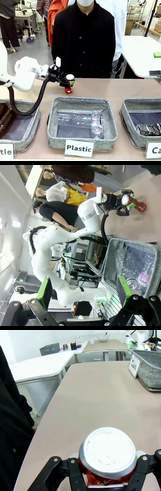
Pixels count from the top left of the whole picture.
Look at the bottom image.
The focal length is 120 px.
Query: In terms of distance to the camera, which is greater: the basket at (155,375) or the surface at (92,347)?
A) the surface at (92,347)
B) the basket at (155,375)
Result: A)
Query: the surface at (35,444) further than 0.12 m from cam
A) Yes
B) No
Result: A)
